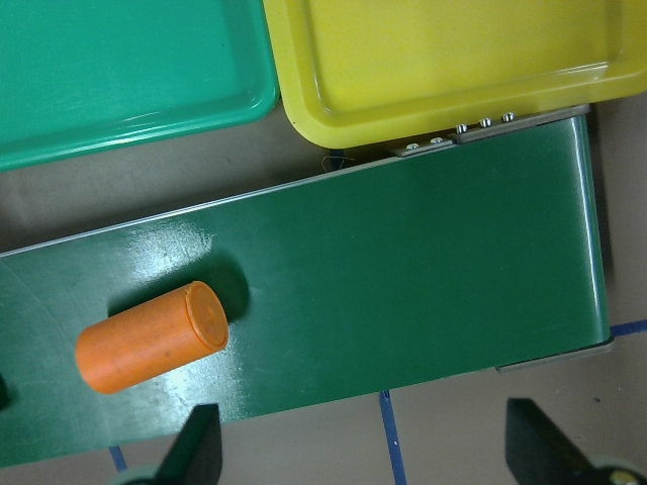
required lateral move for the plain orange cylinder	Left
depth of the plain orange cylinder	276 mm
